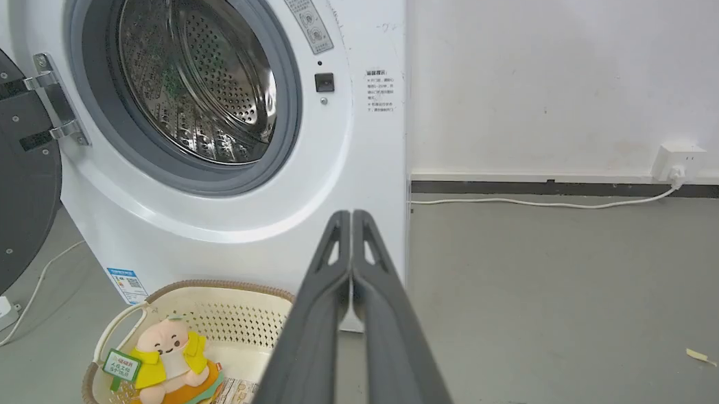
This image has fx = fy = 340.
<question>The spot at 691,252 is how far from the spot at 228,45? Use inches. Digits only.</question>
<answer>45.0</answer>
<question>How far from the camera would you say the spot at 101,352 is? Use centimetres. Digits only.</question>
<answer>47.1</answer>
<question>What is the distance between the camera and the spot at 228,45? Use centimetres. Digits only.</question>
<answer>72.7</answer>
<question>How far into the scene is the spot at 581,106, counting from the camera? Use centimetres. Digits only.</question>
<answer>85.3</answer>
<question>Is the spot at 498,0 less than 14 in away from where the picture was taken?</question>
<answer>No.</answer>
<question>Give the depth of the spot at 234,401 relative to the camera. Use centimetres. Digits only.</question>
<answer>55.3</answer>
